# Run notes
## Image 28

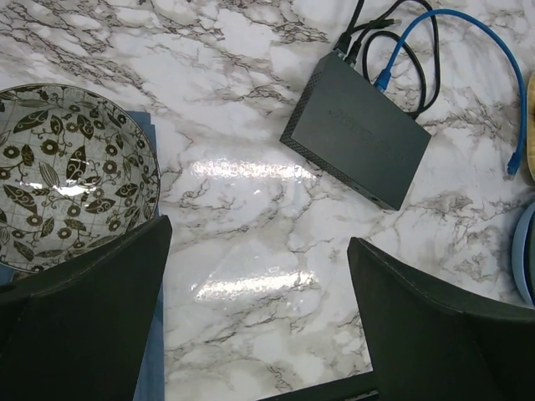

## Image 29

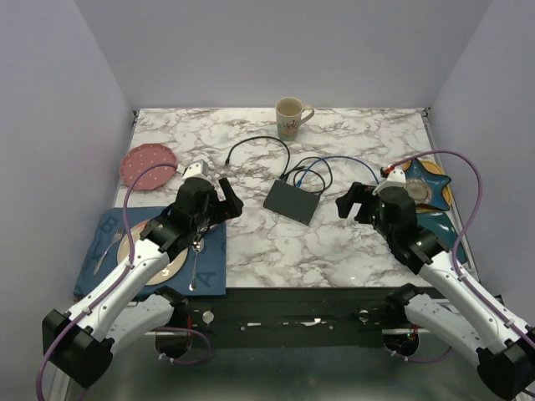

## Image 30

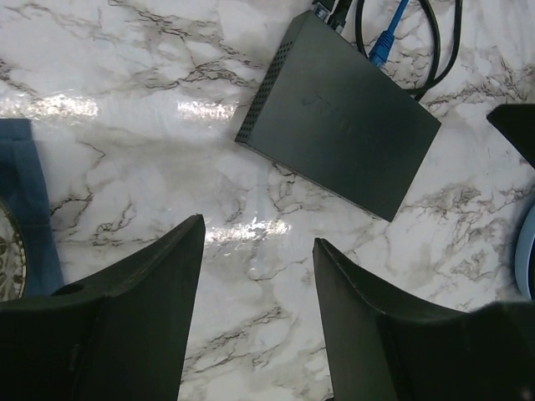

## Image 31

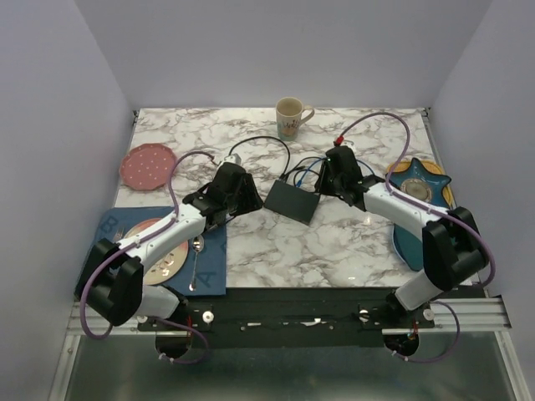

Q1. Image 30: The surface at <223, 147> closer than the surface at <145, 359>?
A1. No.

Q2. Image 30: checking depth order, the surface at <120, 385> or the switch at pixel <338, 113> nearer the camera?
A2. The surface at <120, 385>.

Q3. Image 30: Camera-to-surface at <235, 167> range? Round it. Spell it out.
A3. Twenty-four centimetres.

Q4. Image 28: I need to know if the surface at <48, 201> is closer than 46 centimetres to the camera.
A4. Yes.

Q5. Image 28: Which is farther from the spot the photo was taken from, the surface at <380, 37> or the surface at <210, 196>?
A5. The surface at <380, 37>.

